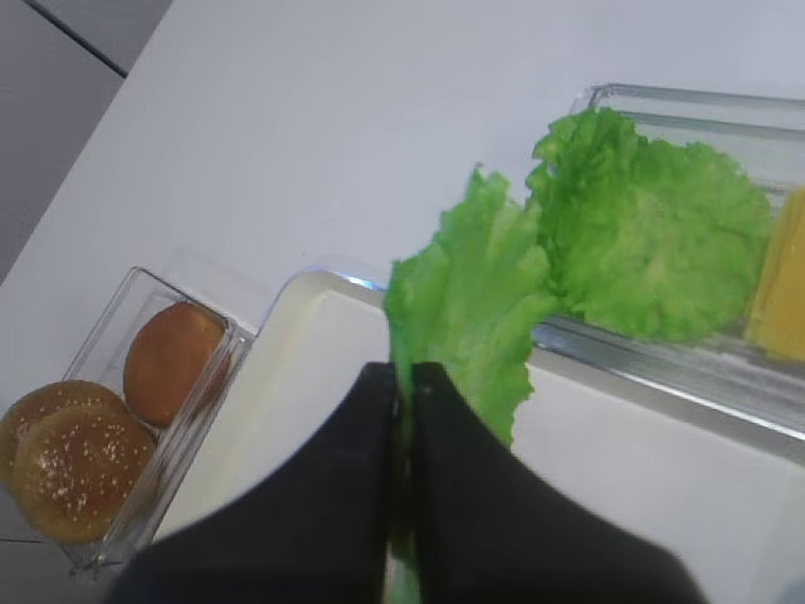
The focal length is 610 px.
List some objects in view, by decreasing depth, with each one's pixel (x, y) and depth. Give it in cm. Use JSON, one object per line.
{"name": "clear plastic tray", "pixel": [141, 295], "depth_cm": 51.7}
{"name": "brown burger bun", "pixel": [172, 350], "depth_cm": 47.9}
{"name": "brown burger bun", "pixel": [38, 404], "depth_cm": 45.2}
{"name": "brown burger bun", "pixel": [76, 469], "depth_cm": 41.5}
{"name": "white cutting board", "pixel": [725, 493], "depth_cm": 29.5}
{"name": "clear plastic tray", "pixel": [727, 374], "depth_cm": 28.5}

